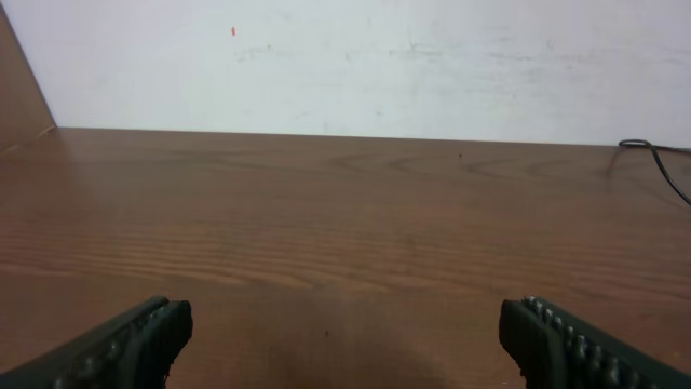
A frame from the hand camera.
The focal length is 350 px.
The point at [640, 303] to the white wall near [346, 54], how far? No need to be exact. Answer: 0.48 m
Can you tell how far the point at [172, 38] is from the camera? No need to be exact. Answer: 0.55 m
Give the depth of the white wall near [346, 54] relative to the camera. No need to be exact. Answer: 0.55 m
Given 1.1 m, is the point at [524, 150] nearer the camera than that? (Y/N) Answer: Y
How far does the point at [640, 303] lie from the point of view of this shot? No need to be exact. Answer: 0.31 m
